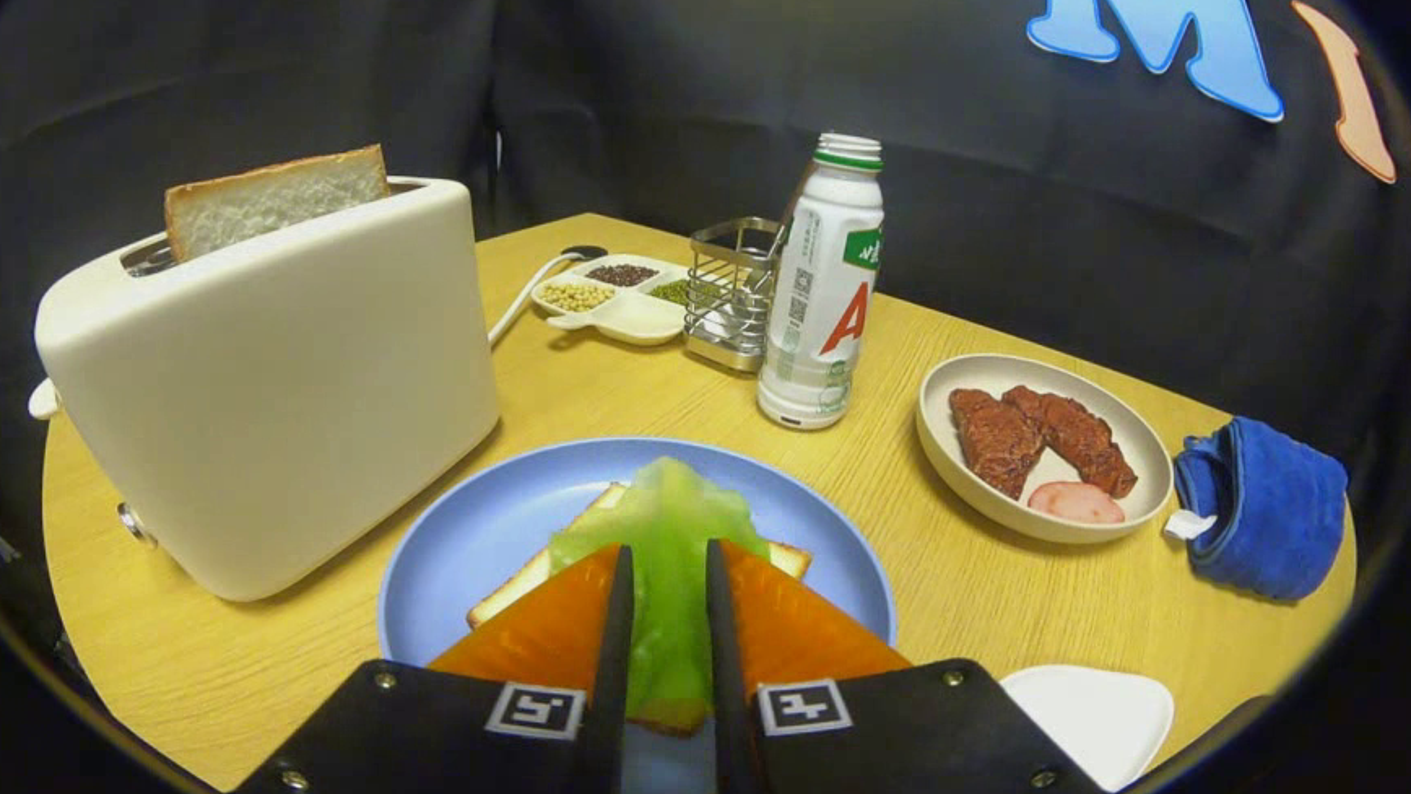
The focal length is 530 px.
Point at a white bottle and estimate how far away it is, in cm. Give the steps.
Pixel: (823, 296)
Endpoints: (776, 274), (874, 291)
Apparent size = √((874 − 776)² + (291 − 274)²) = 99 px
True size ≈ 5.9 cm
Distance = focal length × true size / apparent size = 530 × 5.9 / 99 = 31.6 cm
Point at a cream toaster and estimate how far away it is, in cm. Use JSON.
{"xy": [280, 418], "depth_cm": 16.5}
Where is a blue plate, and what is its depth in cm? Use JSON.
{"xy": [464, 532], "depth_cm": 21.7}
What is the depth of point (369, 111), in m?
0.706
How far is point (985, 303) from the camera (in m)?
0.558
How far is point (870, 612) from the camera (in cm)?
18.1
